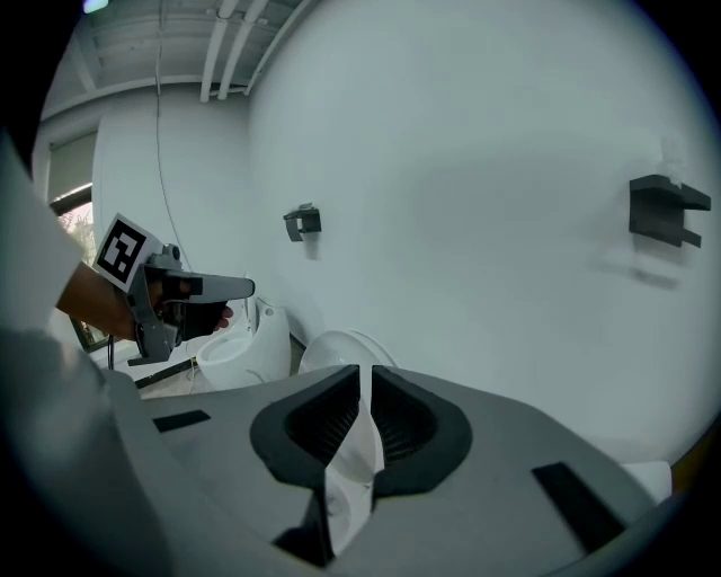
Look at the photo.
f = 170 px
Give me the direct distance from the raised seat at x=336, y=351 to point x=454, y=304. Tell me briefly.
32.8 cm or so.
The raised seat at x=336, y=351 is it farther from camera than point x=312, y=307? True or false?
false
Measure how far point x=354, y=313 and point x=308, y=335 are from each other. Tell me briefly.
Just about 64.2 cm.
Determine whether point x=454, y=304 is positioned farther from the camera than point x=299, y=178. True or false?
false
